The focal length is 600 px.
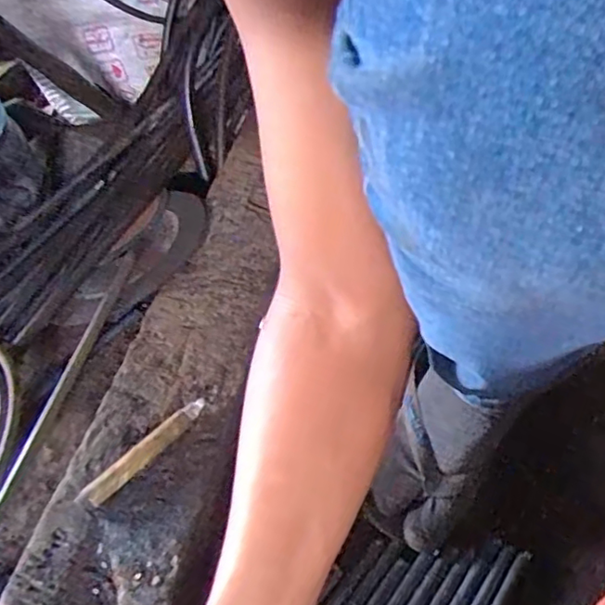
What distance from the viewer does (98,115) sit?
2.760 ft

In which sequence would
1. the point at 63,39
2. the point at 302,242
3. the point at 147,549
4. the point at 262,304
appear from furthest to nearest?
the point at 63,39, the point at 262,304, the point at 147,549, the point at 302,242

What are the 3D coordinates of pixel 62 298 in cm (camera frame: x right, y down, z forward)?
(-26.1, -0.5, 65.1)

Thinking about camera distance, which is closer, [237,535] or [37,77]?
[237,535]

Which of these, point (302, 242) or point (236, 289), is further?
point (236, 289)

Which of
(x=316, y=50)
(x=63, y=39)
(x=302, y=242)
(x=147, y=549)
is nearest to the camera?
(x=316, y=50)

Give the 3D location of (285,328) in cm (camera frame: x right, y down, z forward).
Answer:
(-1.0, 1.4, 33.8)

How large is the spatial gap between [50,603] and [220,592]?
0.583ft

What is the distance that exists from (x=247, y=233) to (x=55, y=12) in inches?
18.56

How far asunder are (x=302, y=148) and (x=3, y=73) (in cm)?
95.0

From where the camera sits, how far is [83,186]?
72.8cm

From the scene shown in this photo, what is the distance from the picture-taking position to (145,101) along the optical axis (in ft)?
2.78

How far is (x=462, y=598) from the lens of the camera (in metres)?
0.45

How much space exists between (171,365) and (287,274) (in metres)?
0.25

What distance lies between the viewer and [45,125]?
1036 millimetres

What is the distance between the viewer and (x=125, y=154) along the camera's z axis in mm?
784

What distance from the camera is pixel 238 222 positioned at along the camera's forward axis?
677mm

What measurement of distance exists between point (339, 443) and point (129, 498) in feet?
0.70

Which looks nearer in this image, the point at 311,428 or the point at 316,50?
the point at 316,50

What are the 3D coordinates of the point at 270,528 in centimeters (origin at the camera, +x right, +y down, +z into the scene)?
(-1.7, 12.1, 32.0)

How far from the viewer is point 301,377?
0.33 metres

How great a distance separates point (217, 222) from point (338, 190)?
1.377 ft

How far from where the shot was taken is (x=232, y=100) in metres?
0.85
